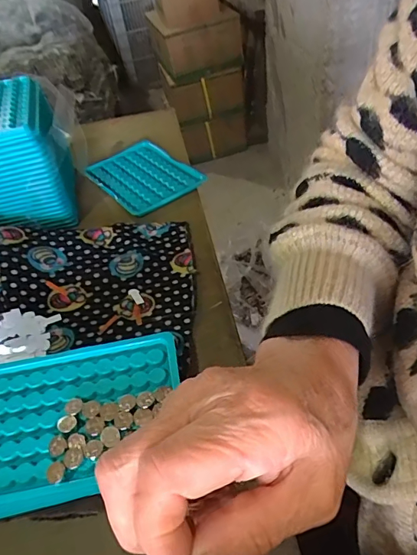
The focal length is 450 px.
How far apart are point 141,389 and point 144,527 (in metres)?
0.141

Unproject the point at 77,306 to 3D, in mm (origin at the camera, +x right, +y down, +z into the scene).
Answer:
(-110, 24, 376)

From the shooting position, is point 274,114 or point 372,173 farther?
point 274,114

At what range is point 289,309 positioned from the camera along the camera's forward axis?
255 millimetres

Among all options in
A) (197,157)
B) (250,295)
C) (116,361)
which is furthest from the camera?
(197,157)

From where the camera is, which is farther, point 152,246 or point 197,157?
point 197,157

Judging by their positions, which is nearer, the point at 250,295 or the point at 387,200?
the point at 387,200

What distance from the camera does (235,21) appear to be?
1.652 meters

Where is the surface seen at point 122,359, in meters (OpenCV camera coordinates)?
(-0.058, 0.055, 0.300)

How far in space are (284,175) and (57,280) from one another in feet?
5.045

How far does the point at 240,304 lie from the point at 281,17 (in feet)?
3.096

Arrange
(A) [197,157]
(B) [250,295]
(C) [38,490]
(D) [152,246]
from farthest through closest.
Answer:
(A) [197,157] > (B) [250,295] > (D) [152,246] > (C) [38,490]

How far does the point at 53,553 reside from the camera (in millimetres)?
245

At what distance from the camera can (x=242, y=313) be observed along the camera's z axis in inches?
42.87

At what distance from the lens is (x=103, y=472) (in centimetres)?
15.7

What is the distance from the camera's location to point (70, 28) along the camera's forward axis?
5.481 ft

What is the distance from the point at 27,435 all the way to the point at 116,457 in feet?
0.449

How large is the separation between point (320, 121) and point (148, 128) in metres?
0.888

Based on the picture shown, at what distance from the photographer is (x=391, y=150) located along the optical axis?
28.7 cm

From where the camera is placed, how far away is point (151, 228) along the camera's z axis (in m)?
0.439

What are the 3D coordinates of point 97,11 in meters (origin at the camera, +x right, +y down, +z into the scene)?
(-0.597, -1.428, 2.459)

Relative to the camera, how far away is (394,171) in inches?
11.59

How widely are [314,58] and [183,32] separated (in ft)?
1.572
